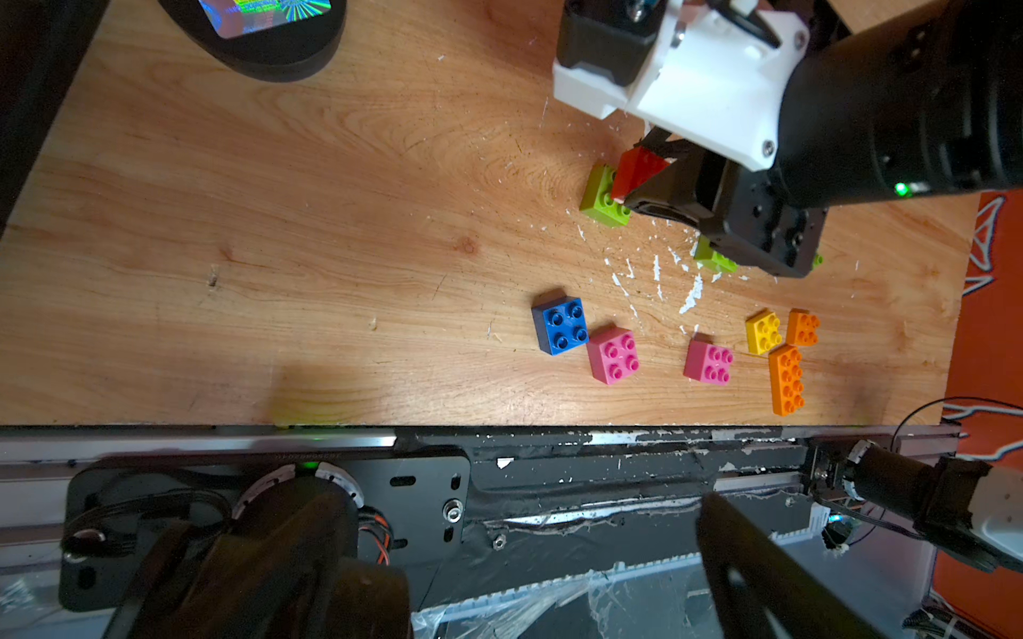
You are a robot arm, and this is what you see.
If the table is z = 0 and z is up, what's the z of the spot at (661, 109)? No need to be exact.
13 centimetres.
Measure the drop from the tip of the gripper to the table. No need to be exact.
15 centimetres.
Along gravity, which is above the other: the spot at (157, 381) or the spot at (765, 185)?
The spot at (765, 185).
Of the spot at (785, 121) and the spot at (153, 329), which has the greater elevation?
The spot at (785, 121).
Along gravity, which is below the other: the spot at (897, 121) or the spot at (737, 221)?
The spot at (737, 221).
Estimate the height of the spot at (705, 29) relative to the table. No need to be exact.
14 centimetres.
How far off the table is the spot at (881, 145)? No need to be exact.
17 centimetres.
